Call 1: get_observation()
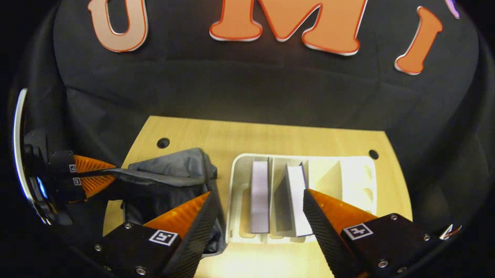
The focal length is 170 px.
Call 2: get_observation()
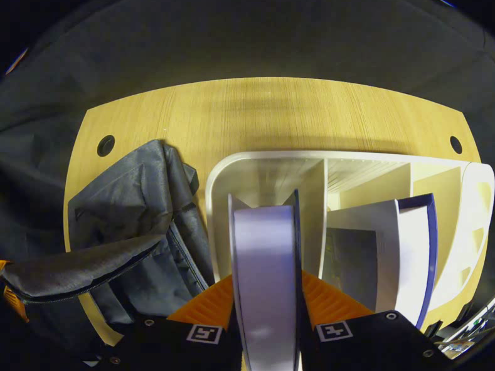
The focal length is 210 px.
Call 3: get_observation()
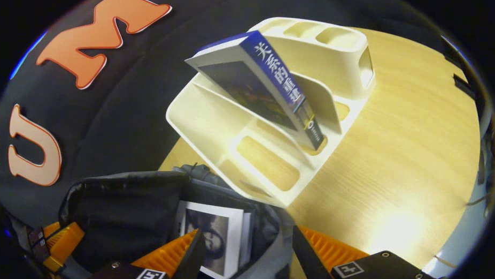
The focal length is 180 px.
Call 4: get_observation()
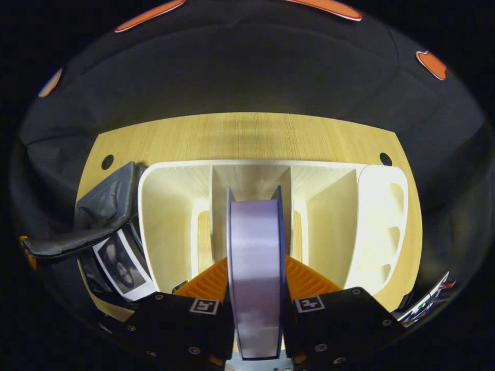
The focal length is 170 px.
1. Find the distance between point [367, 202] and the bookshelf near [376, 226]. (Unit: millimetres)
Between point [367, 202] and the bookshelf near [376, 226], the distance is 38 mm.
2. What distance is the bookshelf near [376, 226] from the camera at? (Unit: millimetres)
The z-distance from the camera to the bookshelf near [376, 226] is 148 mm.
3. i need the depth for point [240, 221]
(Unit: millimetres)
The range from the camera to point [240, 221] is 114 mm.
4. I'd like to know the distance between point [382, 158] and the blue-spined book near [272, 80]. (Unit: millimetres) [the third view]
The straight-line distance between point [382, 158] and the blue-spined book near [272, 80] is 221 mm.
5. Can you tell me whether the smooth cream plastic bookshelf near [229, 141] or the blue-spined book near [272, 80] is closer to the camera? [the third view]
In the comparison between the smooth cream plastic bookshelf near [229, 141] and the blue-spined book near [272, 80], the closer to the camera is the blue-spined book.
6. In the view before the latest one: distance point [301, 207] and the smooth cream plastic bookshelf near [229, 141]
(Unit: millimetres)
The distance of point [301, 207] from the smooth cream plastic bookshelf near [229, 141] is about 235 mm.
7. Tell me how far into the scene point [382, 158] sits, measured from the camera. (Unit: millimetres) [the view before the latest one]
Seen from the camera, point [382, 158] lies at a depth of 213 mm.
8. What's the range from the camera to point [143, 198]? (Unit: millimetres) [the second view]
The distance from the camera to point [143, 198] comes out to 298 mm.
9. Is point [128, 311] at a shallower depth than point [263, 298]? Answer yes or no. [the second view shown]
no
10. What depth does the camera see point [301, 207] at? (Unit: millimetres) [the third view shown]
Point [301, 207] sits 252 mm from the camera.
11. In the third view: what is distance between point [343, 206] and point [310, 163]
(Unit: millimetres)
The vector from point [343, 206] to point [310, 163] has a length of 97 mm.
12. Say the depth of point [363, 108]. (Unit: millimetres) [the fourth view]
Judging by eye, point [363, 108] is 328 mm from the camera.
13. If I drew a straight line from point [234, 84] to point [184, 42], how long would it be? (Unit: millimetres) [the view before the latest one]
Taking depth into account, point [234, 84] and point [184, 42] are 364 mm apart.
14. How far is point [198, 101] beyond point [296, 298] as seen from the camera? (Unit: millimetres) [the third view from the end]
How much farther point [198, 101] is than point [296, 298] from the camera: 275 mm.
